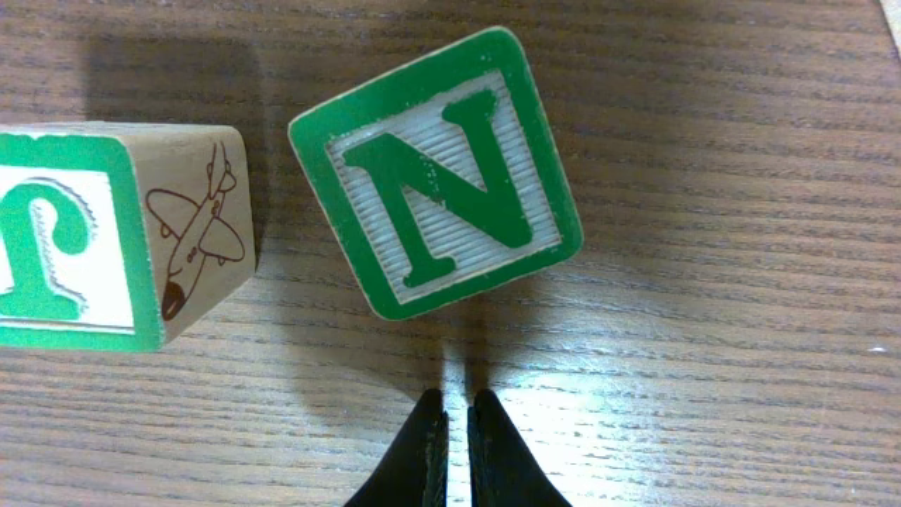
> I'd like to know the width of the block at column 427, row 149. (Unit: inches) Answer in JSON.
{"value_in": 1.2}
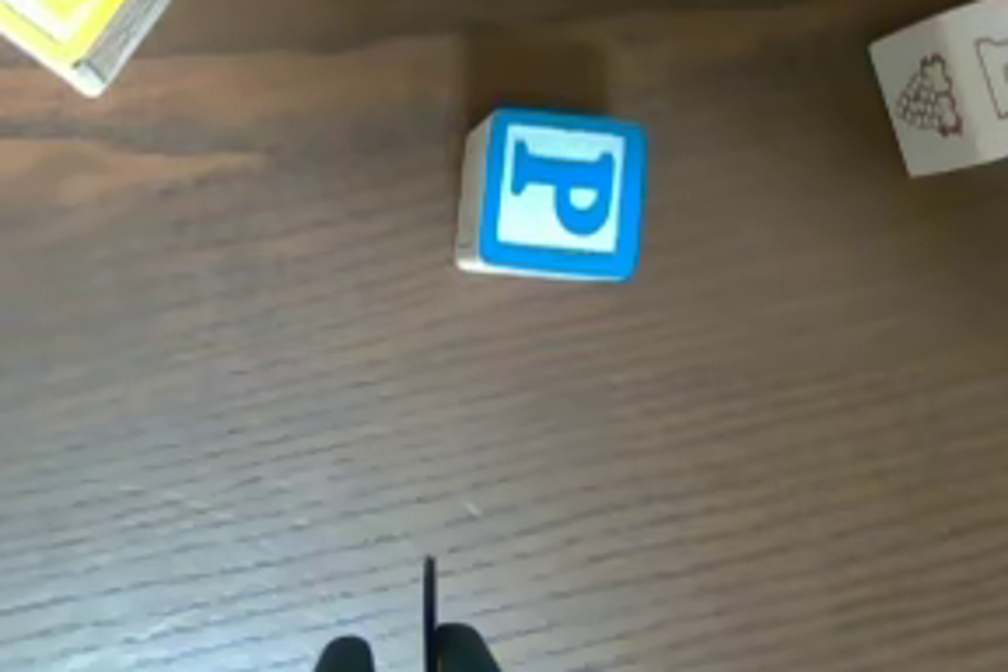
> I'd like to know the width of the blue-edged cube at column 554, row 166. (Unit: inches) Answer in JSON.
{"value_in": 1.3}
